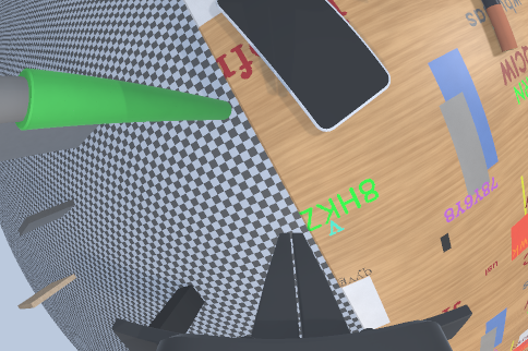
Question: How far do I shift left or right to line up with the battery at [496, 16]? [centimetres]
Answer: 18.9 centimetres right

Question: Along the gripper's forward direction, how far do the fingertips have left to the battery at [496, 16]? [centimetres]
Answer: around 4.8 centimetres

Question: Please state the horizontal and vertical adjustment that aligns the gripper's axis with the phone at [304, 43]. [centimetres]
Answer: 1.3 centimetres right and 10.9 centimetres up

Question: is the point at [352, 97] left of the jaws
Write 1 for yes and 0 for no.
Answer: 0

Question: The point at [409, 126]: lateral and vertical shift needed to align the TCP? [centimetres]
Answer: 9.5 centimetres right and 5.2 centimetres up

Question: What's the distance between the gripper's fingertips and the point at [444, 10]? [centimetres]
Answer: around 21.9 centimetres

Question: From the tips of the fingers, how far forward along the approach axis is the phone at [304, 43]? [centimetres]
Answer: around 6.9 centimetres

